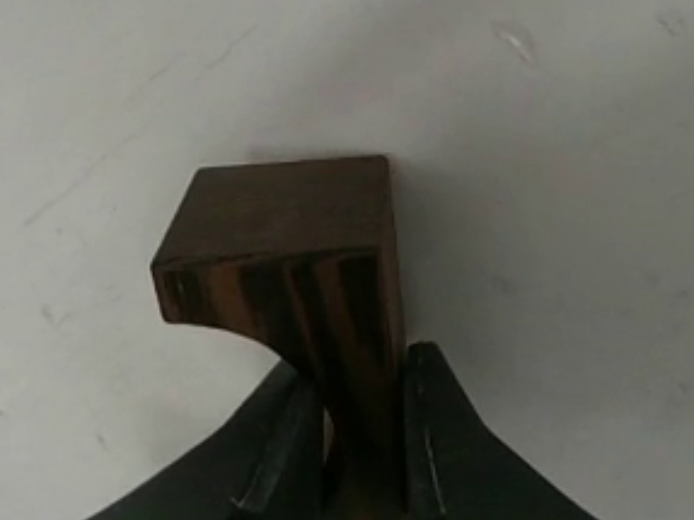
### How far back from the lens is the spot at (47, 480)?
[A] 24.4 centimetres [B] 35.0 centimetres
[A] 24.4 centimetres

### How far back from the lens is the spot at (687, 364)?
[A] 13.6 centimetres [B] 8.1 centimetres
[A] 13.6 centimetres

### How far back from the lens is the spot at (351, 252)?
[A] 25.3 centimetres [B] 11.6 centimetres [C] 55.2 centimetres [D] 120.1 centimetres
[B] 11.6 centimetres

### How far back from the lens is the spot at (240, 342)?
[A] 18.3 centimetres [B] 9.2 centimetres
[A] 18.3 centimetres

### How far back from the lens is the spot at (175, 482)?
[A] 9.3 centimetres [B] 4.6 centimetres
[A] 9.3 centimetres

